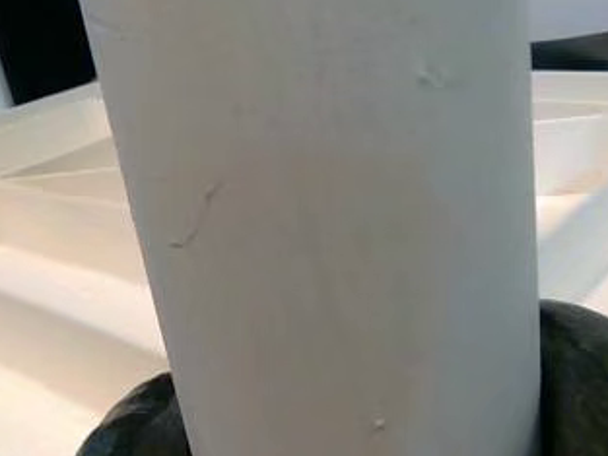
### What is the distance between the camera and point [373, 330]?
0.060 meters

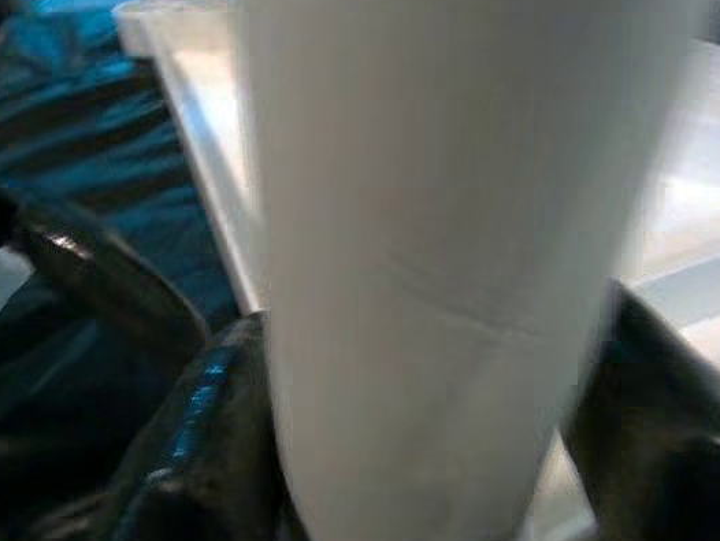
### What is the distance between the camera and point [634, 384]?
0.064 meters

